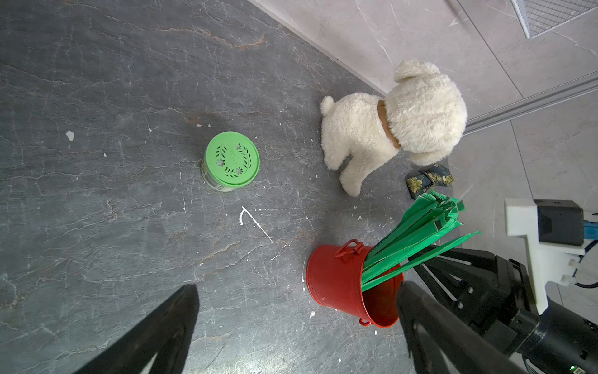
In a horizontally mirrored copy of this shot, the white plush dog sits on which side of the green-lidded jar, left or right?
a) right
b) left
b
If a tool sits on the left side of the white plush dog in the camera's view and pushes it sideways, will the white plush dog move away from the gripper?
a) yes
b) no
a
